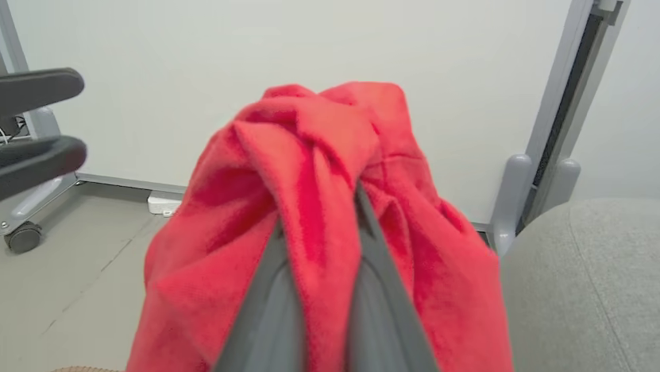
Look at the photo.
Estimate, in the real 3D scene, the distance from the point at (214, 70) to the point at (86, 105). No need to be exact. About 31 centimeters
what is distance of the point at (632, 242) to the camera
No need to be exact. About 34 centimeters
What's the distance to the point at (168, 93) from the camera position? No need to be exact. About 73 centimeters
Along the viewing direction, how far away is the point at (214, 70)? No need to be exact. About 68 centimeters
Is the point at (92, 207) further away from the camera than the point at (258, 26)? Yep
